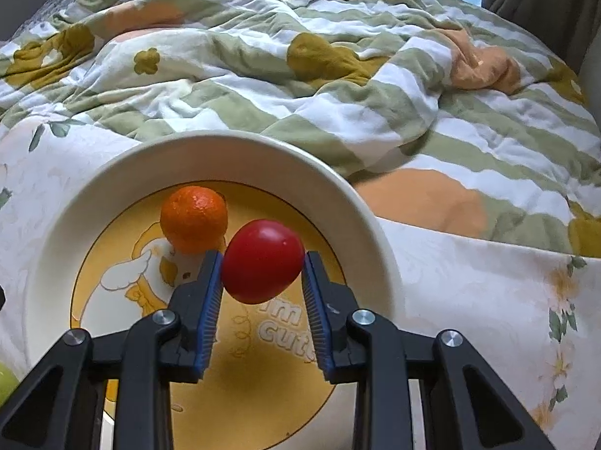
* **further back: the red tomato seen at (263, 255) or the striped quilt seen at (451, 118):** The striped quilt
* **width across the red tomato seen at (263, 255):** 0.028 m
